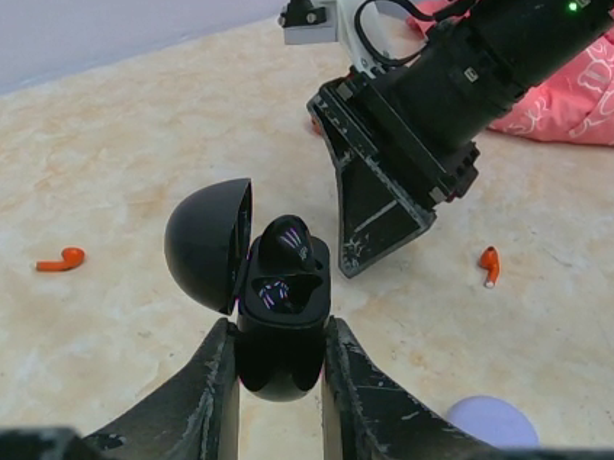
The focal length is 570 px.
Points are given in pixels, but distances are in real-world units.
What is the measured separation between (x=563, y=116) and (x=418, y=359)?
1.106ft

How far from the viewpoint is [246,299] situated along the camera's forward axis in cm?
12.5

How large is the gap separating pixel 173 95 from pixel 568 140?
1.328 feet

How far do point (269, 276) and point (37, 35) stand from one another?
57.4cm

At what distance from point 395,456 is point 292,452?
0.245 meters

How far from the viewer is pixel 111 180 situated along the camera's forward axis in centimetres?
47.1

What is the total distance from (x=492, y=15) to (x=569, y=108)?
1.028 ft

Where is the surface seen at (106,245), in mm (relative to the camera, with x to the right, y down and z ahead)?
(-146, 12, 405)

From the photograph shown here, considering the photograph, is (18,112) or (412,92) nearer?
(412,92)

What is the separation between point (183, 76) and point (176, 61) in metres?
0.043

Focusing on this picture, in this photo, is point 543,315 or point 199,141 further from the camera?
point 199,141

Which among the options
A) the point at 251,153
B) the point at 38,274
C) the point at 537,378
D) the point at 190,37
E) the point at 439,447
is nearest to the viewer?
the point at 439,447

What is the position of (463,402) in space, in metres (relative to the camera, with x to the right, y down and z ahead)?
(0.085, 0.094, 0.307)

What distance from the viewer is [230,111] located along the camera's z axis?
22.97 inches

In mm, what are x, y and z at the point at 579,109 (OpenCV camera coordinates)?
(261, -115, 560)

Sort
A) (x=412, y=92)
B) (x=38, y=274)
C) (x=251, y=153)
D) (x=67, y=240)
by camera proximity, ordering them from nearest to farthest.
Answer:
1. (x=412, y=92)
2. (x=38, y=274)
3. (x=67, y=240)
4. (x=251, y=153)

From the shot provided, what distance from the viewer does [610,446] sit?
31.2 cm

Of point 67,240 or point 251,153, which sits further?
point 251,153

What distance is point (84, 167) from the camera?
482 mm

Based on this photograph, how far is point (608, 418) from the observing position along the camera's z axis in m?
0.327

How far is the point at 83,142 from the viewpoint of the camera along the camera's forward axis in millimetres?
514

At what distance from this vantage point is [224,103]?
59.7 centimetres

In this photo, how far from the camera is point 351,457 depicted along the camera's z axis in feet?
0.248
